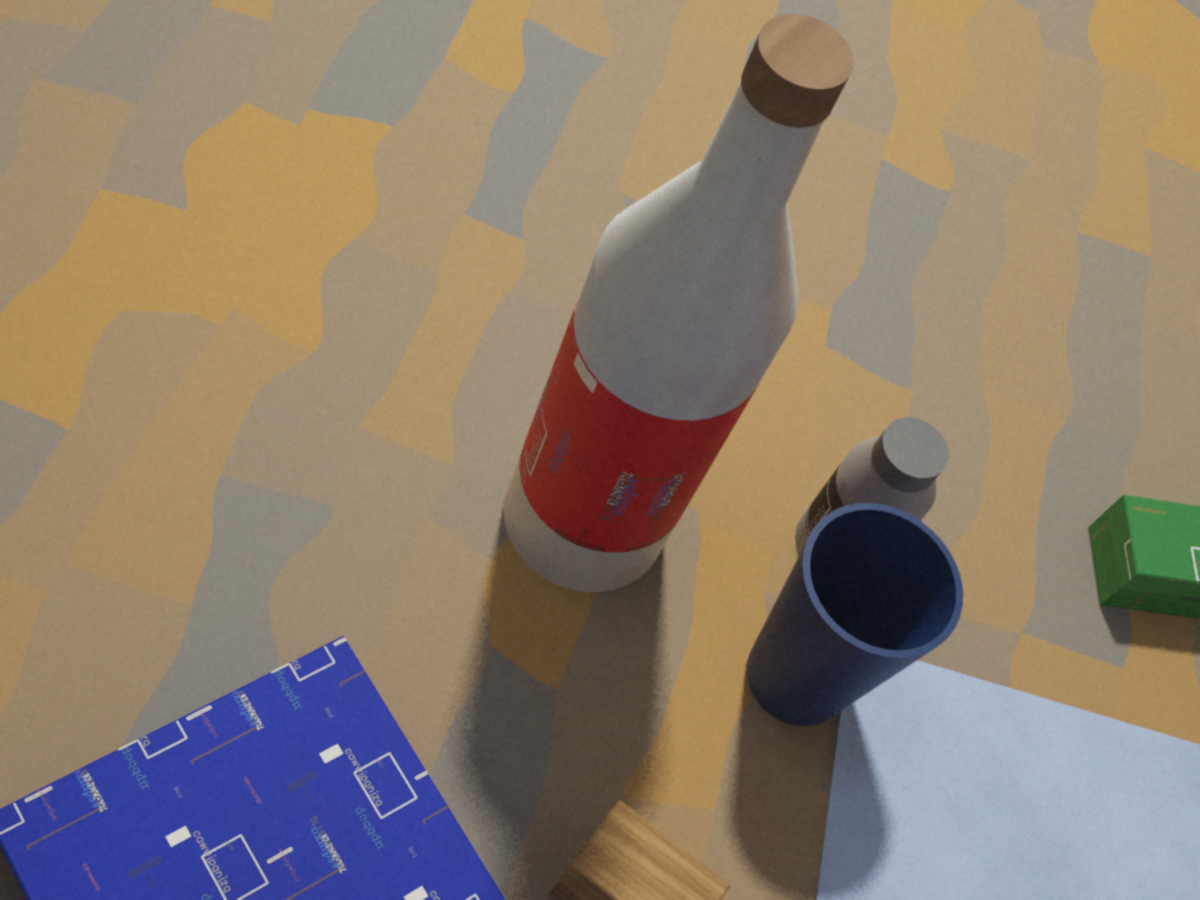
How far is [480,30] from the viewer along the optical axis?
85.4cm

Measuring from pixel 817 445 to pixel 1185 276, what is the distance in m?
0.272

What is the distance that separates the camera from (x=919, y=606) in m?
0.641

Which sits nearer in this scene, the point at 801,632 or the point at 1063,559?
the point at 801,632

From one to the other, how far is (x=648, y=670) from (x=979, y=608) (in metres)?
0.170

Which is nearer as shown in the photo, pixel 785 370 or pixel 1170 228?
pixel 785 370

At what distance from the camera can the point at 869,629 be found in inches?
26.60

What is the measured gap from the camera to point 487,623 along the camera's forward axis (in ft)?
2.222

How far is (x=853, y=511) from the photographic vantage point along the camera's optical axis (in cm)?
62.3

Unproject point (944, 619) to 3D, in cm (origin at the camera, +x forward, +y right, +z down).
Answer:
(61.5, 13.6, 6.7)

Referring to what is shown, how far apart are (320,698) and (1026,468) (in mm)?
382

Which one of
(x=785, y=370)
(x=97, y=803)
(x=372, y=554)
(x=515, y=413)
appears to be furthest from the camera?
(x=785, y=370)

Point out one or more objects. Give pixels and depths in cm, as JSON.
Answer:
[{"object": "cup", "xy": [867, 596], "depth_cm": 66.8}]

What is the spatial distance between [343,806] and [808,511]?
25.9 cm

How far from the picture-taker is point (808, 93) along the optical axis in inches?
18.01

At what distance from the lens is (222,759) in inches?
23.20

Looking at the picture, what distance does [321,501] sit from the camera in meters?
0.689

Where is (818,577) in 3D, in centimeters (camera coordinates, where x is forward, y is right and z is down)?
(66.5, 9.3, 5.4)
